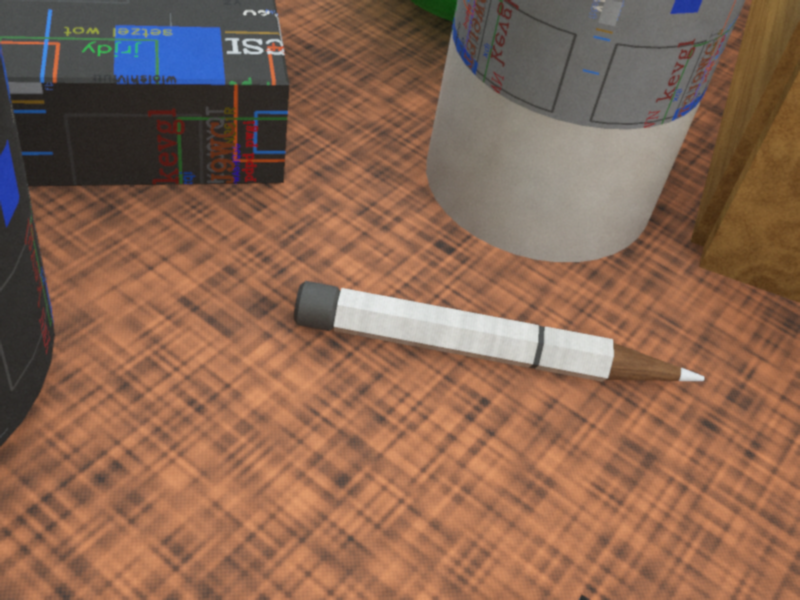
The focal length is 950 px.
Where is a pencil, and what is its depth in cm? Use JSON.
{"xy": [477, 335], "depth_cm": 20.0}
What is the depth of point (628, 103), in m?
0.20
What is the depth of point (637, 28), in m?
0.18
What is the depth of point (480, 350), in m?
0.20
